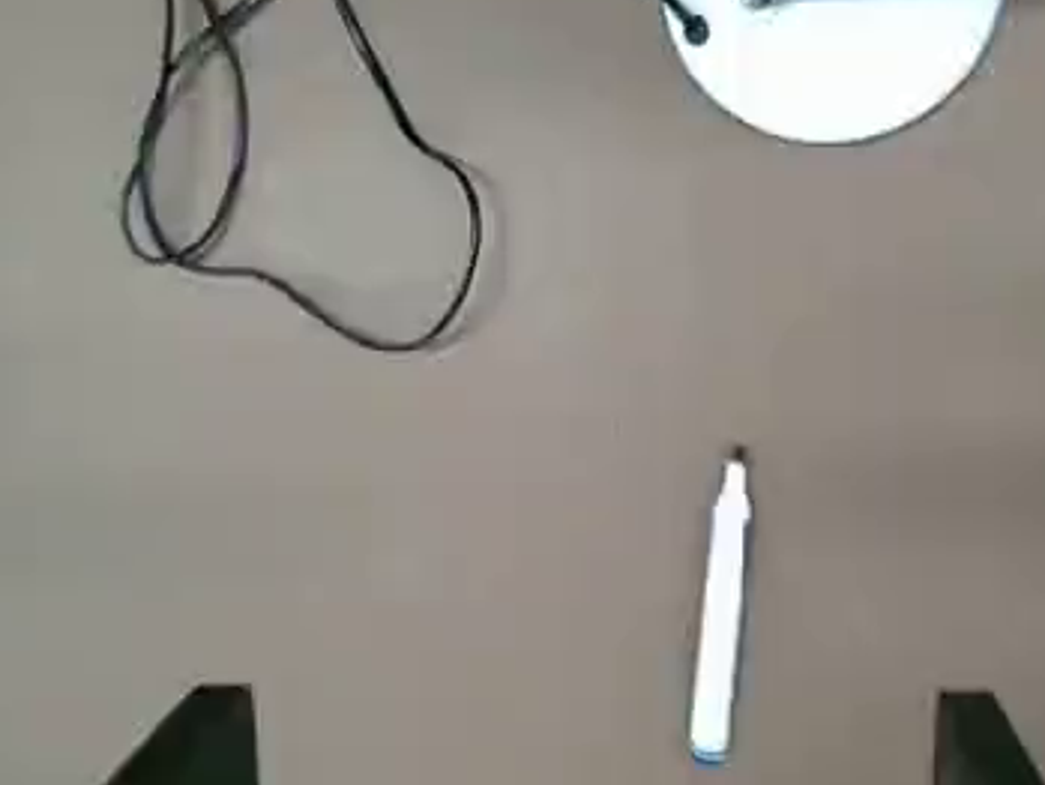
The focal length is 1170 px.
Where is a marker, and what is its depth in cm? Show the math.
Location: (720, 606)
Opposite edges: (706, 762), (739, 449)
Size in pixels = sqrt((739 - 706)^2 + (762 - 449)^2) = 315 px
Physical size ≈ 13.6 cm
Distance = focal length * physical size / size in pixels = 1170 * 13.6 / 315 = 50.5 cm
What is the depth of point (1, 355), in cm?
53.5
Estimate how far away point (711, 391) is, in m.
0.50
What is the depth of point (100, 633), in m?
0.54
